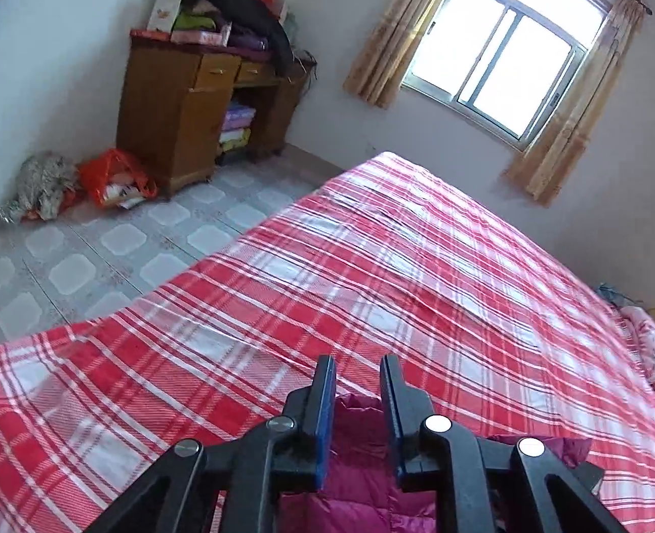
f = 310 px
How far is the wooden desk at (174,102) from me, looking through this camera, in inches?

Roughly 47.2 inches from the viewpoint.

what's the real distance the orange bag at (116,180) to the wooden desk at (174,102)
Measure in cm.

46.6 centimeters or so.

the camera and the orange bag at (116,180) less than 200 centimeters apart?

yes

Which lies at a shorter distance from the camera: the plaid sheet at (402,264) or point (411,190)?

The closer one is the plaid sheet at (402,264).

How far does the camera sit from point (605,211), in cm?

About 154.0 centimeters.

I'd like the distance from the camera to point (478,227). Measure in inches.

39.2 inches from the camera.

